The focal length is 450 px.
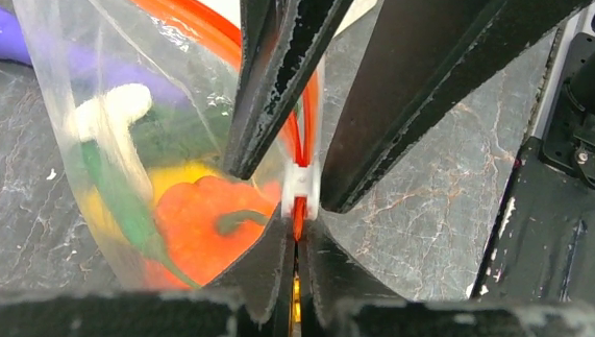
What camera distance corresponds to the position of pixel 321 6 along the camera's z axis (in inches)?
3.07

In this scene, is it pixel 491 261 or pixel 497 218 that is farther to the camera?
pixel 497 218

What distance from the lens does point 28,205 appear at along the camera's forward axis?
1.211 ft

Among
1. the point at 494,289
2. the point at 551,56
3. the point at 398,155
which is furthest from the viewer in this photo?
the point at 551,56

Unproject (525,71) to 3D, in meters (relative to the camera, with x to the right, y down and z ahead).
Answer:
(0.249, -0.106, 0.482)

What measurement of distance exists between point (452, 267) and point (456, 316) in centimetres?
35.9

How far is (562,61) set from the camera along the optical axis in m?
0.490

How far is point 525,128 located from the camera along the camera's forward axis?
444 mm

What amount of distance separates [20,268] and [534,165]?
0.446 metres

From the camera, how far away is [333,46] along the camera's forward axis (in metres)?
0.482

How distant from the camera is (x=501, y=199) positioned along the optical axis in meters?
0.401

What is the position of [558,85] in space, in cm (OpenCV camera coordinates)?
(27.7, -8.9, 46.9)

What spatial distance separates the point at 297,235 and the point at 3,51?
42.4 centimetres

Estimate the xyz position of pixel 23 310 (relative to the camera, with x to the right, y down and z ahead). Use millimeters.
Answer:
(-20, 10, 33)

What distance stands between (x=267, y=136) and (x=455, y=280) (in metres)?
0.312

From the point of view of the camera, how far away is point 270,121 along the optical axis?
0.305ft

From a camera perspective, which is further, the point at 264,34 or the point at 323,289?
the point at 264,34

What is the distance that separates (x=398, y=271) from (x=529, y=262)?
0.367ft

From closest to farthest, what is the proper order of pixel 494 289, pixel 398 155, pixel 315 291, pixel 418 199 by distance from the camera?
pixel 315 291 < pixel 398 155 < pixel 494 289 < pixel 418 199

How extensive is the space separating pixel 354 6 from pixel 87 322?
1.585 ft

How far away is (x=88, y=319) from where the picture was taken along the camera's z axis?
0.033 meters

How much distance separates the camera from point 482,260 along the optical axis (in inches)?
14.62

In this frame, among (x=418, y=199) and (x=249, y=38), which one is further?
(x=418, y=199)
